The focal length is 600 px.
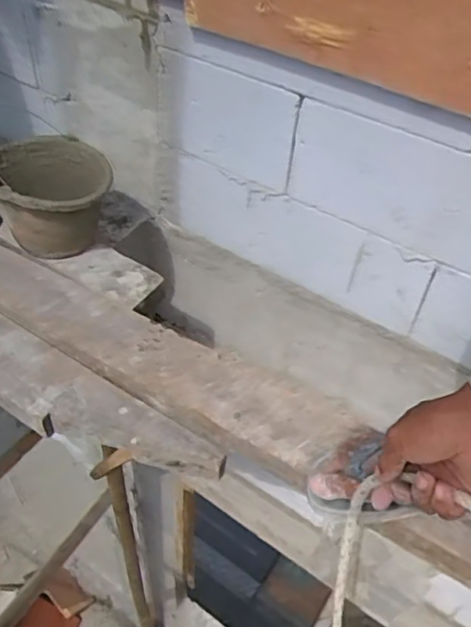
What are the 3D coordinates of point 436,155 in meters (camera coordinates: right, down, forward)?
(0.289, -0.228, 0.870)

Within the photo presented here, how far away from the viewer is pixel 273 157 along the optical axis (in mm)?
1032

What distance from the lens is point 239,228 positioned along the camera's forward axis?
116.1cm

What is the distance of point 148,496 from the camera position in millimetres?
2313

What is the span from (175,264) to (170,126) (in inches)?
12.72

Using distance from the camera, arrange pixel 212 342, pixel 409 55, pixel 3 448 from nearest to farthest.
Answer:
pixel 409 55
pixel 3 448
pixel 212 342

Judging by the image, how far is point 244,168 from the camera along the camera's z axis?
3.531 feet

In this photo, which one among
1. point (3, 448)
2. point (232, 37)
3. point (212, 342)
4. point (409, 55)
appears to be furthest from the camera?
point (212, 342)

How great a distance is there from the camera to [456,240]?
938 millimetres

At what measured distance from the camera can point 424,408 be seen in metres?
0.492

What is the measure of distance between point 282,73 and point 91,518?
1.682 m

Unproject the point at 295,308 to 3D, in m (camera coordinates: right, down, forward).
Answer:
(0.121, -0.011, 1.216)

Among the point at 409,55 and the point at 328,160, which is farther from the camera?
the point at 328,160

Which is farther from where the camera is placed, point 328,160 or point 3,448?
point 3,448

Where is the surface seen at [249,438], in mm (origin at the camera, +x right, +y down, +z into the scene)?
(20, 171, 829)

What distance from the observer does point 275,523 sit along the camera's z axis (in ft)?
5.909

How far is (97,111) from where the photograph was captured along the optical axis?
118.8cm

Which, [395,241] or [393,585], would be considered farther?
[393,585]

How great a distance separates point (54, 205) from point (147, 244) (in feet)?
1.076

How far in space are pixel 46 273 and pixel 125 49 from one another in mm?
427

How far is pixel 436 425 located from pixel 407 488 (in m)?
0.077

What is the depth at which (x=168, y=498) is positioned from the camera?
7.510 feet

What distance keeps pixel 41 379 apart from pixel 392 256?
0.606 m
